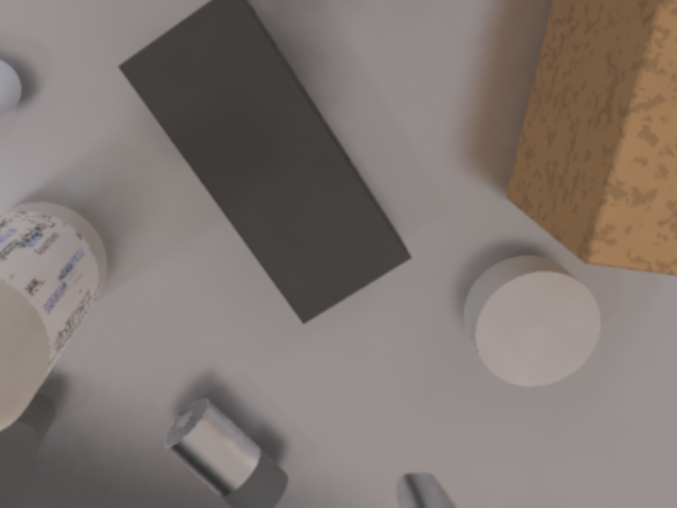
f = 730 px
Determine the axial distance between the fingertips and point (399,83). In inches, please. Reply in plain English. Close to 6.9 inches.
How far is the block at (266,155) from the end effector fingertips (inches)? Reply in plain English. approx 6.3 inches
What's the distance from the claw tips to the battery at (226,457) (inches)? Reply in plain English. Approximately 7.4 inches.
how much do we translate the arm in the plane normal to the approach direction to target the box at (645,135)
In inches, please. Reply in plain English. 5.1 inches to the right and 2.1 inches up.
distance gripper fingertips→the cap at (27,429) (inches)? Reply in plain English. Estimated at 7.7 inches.
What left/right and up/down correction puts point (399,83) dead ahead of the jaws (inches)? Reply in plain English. Slide 3.0 inches to the right and 2.7 inches up.
